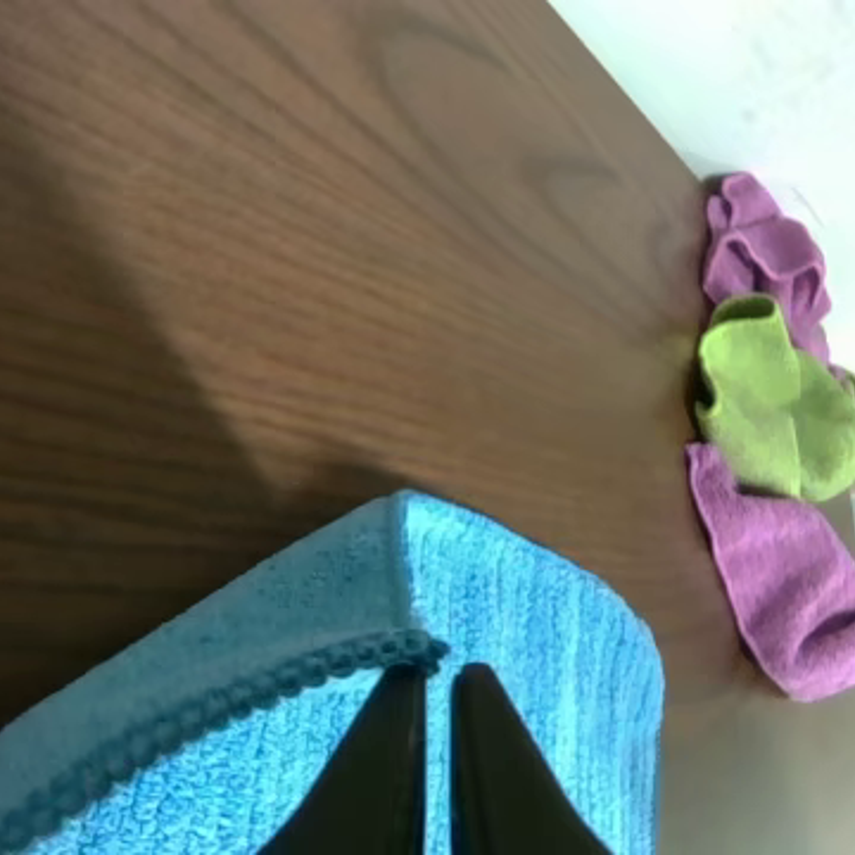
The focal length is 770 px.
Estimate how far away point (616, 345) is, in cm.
37.1
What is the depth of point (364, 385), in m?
0.217
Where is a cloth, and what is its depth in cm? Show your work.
Pixel: (825, 637)
Edge pixels: (736, 626), (823, 519)
Apparent size = √((823 - 736)² + (626 - 519)²) = 138 px
Real size ≈ 8.0 cm
Depth = focal length · real size / apparent size = 770 · 8.0 / 138 = 44.6 cm
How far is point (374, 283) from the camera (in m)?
0.227
